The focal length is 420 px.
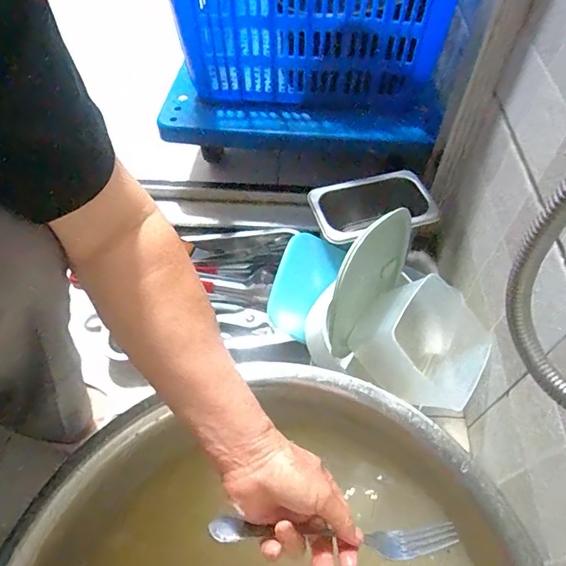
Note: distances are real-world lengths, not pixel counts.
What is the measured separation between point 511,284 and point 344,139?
1.518 ft

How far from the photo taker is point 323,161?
0.698m

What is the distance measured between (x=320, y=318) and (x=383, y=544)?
0.251 meters

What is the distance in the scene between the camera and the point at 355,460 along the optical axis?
1.518 feet

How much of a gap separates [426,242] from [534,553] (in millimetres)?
478

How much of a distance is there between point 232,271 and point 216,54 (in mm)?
334

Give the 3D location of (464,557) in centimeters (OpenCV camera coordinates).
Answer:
(17.0, 25.7, 39.7)

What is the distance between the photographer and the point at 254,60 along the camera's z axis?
63.8 centimetres

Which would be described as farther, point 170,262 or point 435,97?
point 435,97

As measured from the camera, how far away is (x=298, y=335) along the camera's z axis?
1.748 ft

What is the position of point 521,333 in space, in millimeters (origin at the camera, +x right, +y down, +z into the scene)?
(146, 31, 255)

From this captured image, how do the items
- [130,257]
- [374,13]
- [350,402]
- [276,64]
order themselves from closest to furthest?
[130,257] → [350,402] → [374,13] → [276,64]

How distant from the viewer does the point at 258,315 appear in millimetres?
616

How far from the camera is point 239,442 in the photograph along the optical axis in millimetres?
337

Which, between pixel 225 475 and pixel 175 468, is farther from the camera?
pixel 175 468

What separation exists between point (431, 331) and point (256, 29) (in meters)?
0.489

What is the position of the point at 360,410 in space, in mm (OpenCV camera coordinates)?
(80, 133, 439)

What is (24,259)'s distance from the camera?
279mm

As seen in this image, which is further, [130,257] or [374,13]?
[374,13]

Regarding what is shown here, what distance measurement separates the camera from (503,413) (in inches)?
17.56

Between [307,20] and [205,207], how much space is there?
338mm

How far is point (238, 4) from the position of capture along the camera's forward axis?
58.0 centimetres

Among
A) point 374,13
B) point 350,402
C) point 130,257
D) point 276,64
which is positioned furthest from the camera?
point 276,64
